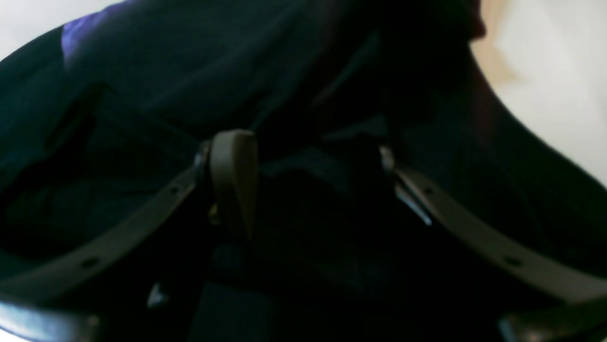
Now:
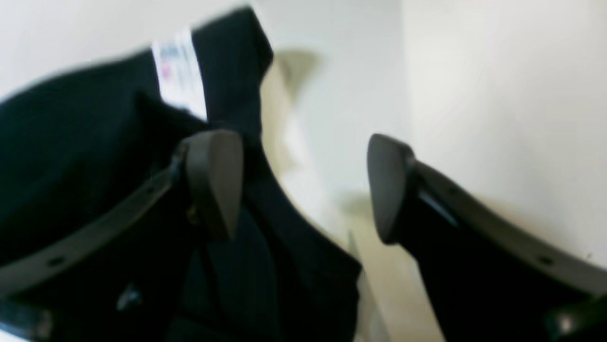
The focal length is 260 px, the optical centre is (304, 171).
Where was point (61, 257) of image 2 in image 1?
on the gripper
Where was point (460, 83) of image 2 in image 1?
out of view
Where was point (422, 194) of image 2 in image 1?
on the gripper
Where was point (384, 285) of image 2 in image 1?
out of view
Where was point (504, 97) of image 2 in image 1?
out of view
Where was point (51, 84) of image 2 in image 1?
out of view
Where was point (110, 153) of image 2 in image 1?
[327, 42]
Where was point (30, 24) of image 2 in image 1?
out of view
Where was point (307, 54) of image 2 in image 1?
out of view
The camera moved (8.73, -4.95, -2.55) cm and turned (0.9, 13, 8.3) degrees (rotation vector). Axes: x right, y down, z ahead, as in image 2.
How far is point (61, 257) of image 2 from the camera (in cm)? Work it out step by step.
Match in image 1: it moves with the camera, so can't triangulate
Depth ≈ 5.3 cm
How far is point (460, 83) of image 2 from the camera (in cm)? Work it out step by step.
Match in image 1: out of view, so can't triangulate
Depth ≈ 18.9 cm
